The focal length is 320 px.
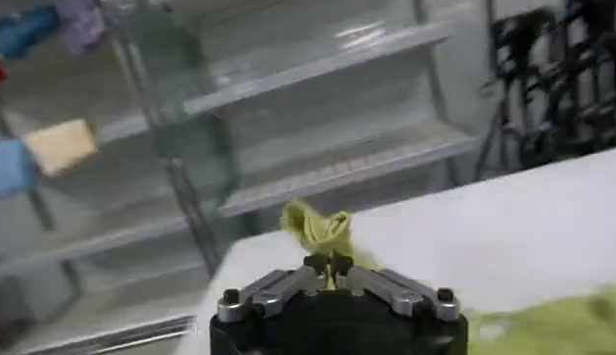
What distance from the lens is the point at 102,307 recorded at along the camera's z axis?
140.4 centimetres

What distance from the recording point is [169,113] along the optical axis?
0.984 metres

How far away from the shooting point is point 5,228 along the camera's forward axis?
152.4cm

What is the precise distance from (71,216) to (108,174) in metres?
0.295

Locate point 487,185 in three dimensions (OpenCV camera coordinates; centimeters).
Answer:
(32.6, 1.5, 58.5)

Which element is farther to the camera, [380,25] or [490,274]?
[380,25]

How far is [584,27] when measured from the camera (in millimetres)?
1134

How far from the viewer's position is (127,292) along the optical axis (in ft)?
4.794

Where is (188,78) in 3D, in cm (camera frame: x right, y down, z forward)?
(-45.1, -37.1, 122.2)

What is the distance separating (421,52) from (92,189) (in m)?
1.561

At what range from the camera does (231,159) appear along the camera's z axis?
1.427m

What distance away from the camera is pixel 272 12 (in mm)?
1302

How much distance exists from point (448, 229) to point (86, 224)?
1.545 metres

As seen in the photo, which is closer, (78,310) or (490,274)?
(490,274)

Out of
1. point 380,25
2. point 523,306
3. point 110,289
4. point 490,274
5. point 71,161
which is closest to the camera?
point 523,306

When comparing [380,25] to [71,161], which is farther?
[380,25]

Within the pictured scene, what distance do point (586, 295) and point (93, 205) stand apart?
1.736 m

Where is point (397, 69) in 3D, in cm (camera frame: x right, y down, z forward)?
(36.6, -44.4, 132.9)

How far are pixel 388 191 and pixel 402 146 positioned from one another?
0.336m

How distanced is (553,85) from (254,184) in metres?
1.074

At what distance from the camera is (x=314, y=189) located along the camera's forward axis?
1075 millimetres

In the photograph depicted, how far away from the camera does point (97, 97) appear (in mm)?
1364

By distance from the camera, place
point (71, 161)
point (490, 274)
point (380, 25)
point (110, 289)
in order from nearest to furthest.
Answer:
point (490, 274), point (71, 161), point (380, 25), point (110, 289)
